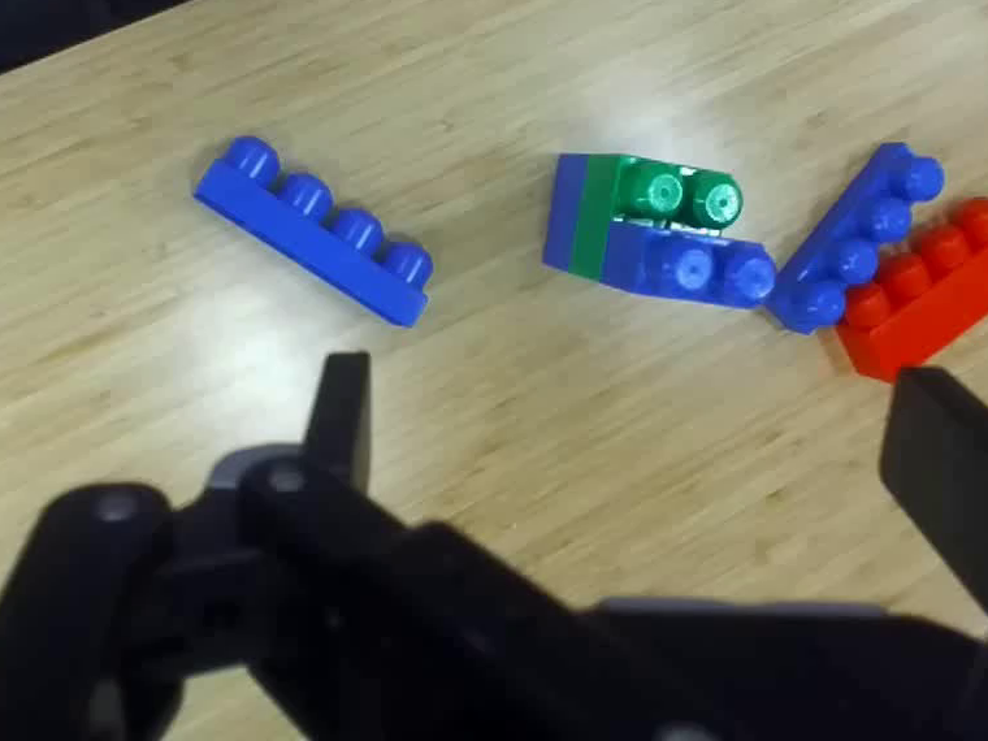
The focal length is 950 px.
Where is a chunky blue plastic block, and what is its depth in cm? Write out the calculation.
Pixel: (282, 216)
Opposite edges: (216, 161), (426, 296)
Span in pixels = √((426 − 216)² + (296 − 161)²) = 250 px
Physical span ≈ 12.4 cm
Depth = focal length × physical span / span in pixels = 950 × 12.4 / 250 = 47.1 cm
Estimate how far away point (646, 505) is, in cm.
57.4
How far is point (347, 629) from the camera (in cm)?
9.6
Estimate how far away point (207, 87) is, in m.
0.48
